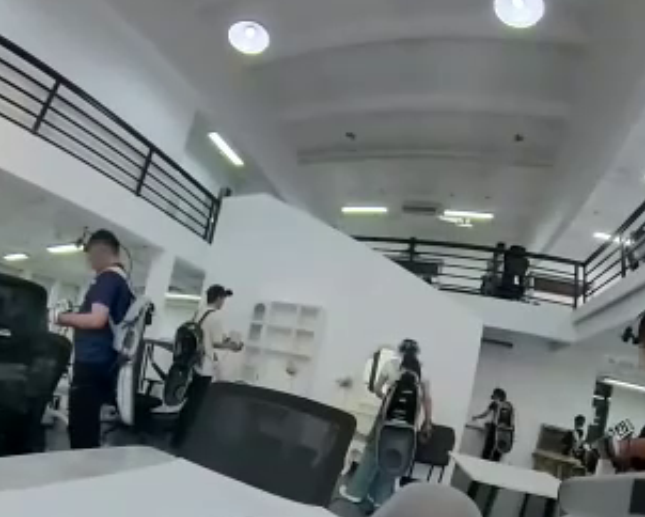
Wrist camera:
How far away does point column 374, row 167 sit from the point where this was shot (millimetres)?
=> Estimated at 6826 millimetres.
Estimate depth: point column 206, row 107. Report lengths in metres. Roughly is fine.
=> I'd say 4.64 metres.
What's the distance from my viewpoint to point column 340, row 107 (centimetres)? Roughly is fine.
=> Maybe 572 centimetres.
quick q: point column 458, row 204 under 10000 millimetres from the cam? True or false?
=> true
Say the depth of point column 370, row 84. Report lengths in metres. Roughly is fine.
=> Roughly 5.20 metres from the viewpoint.
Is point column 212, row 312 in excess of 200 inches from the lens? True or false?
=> false
